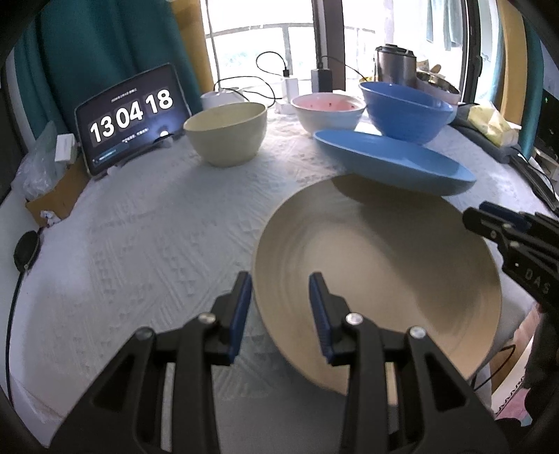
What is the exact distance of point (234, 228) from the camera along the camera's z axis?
0.662 ft

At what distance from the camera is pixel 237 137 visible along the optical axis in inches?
9.33

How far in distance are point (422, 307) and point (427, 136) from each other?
0.839 feet

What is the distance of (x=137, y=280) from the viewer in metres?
0.17

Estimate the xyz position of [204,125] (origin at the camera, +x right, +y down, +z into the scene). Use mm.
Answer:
(-113, -155, 293)

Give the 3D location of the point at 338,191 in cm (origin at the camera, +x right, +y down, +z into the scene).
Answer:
(5.7, -3.2, 19.6)

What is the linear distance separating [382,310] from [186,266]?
0.16 m

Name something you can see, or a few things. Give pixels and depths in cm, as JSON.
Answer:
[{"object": "large beige plate", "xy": [377, 272], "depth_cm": 15.4}, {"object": "white cloth", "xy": [146, 238], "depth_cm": 20.3}]

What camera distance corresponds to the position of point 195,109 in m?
0.41

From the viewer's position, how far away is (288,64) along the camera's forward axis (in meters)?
1.58

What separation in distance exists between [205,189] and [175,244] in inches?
3.35

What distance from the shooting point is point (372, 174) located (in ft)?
0.50

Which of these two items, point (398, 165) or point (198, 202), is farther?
point (198, 202)

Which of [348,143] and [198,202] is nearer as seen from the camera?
[198,202]

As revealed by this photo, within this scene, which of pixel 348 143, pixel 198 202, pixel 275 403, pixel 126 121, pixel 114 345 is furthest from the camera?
pixel 126 121

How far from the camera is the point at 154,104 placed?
333 millimetres

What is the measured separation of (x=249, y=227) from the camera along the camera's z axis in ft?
0.66

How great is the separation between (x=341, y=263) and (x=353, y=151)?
0.09 metres
